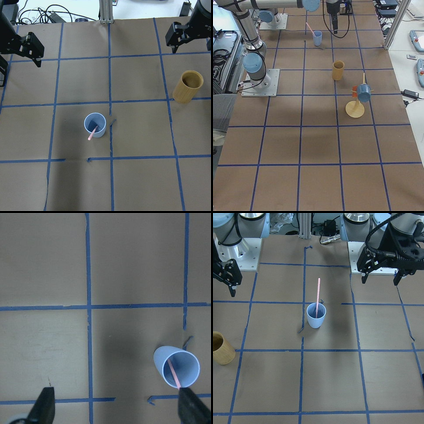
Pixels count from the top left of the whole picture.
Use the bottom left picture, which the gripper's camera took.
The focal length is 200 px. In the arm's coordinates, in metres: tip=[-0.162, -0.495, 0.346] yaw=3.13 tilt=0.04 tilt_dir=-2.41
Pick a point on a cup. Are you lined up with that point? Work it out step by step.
Cup: at (176, 367)
Spot straight below the gripper: (100, 330)
Error right in the image: about 0.186 m
Error up in the image: about -0.088 m
Image right, in the arm's axes = (cos(yaw), sin(yaw)) = (cos(3.13), sin(3.13)) = (-1.000, 0.012)
Image up, in the arm's axes = (-sin(yaw), cos(yaw)) = (-0.012, -1.000)
Move = error right * image right + error up * image up = 0.186 * (-1.000, 0.012) + (-0.088) * (-0.012, -1.000) = (-0.185, 0.090) m
Target = tip + move = (-0.162, -0.495) + (-0.185, 0.090) = (-0.347, -0.405) m
Length of the move = sqrt((-0.185)^2 + 0.090^2) = 0.206 m
Lined up (within 0.02 m)? 0.206 >= 0.02, so no
